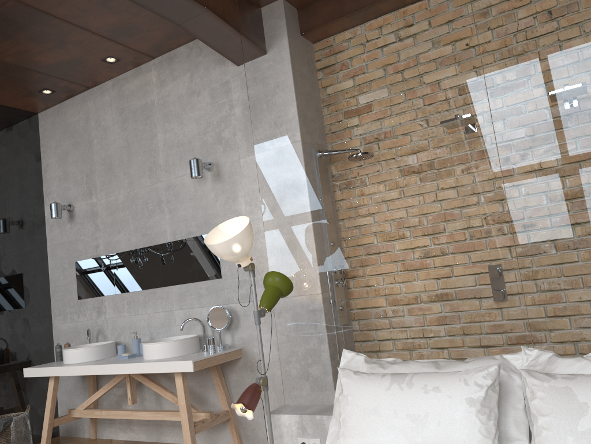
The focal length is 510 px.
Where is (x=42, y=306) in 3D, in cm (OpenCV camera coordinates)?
(-257, 85, 521)

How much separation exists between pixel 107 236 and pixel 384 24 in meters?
3.31

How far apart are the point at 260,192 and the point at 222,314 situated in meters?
1.25

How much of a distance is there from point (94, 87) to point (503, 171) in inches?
162

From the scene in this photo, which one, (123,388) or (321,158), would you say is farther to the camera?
(123,388)

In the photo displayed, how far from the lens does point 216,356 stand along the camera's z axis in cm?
373

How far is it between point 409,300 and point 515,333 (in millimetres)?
525

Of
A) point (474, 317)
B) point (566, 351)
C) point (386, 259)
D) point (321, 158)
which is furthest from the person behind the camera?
point (321, 158)

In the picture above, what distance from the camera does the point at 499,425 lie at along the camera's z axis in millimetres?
2051

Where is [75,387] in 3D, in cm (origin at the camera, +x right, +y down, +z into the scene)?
(-216, 162, 503)

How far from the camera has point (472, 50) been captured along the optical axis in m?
2.56

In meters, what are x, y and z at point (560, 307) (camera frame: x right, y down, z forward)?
(1.20, 0.38, 2.31)

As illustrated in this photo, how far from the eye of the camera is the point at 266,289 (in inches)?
112

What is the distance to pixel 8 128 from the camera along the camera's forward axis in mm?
5221

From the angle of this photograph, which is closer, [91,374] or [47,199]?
[91,374]

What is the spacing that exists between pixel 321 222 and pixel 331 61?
0.93 m

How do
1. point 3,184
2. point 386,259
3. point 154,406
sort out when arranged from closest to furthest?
point 386,259
point 154,406
point 3,184

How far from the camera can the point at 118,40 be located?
425 cm

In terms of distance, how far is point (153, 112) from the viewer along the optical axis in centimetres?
461

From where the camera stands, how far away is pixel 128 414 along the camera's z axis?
4.23 m

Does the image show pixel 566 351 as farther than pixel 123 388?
No

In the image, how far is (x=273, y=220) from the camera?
3.13 m

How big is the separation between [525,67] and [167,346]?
2.99 metres
